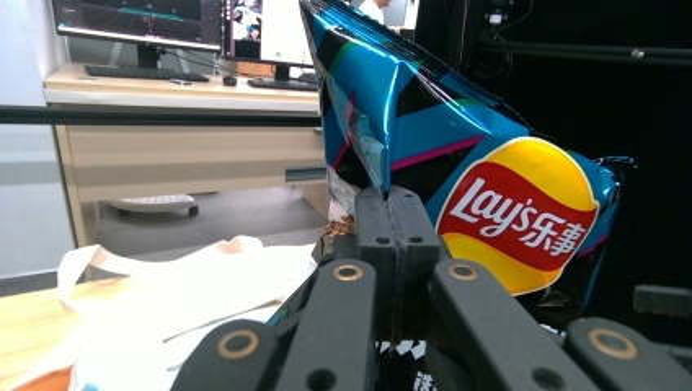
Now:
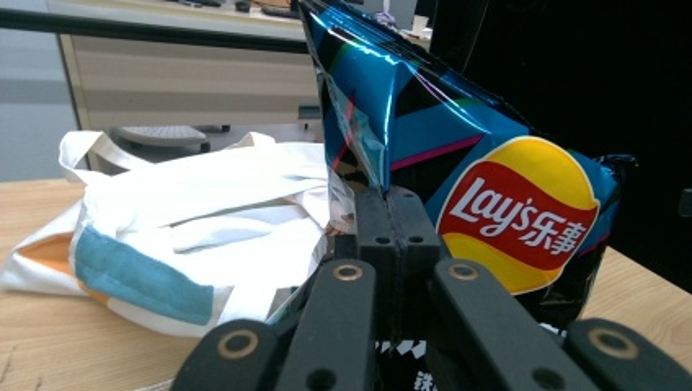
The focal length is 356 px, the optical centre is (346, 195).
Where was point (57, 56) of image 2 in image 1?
[51, 138]
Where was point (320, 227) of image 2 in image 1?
hidden
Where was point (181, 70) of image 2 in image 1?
[171, 144]
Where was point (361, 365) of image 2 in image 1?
on the gripper
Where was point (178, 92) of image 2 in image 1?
[168, 163]
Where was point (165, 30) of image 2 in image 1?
[157, 114]
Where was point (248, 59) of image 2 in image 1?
[236, 129]
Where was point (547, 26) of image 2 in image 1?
[514, 90]
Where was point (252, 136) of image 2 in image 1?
[241, 241]
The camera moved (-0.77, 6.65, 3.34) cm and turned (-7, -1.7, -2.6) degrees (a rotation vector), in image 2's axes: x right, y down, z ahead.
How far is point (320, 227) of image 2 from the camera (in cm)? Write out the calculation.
In image 1: hidden, so can't triangulate
Estimated depth ≈ 40.7 cm
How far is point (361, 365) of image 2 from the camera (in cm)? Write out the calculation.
In image 1: it moves with the camera, so can't triangulate
Estimated depth ≈ 4.9 cm
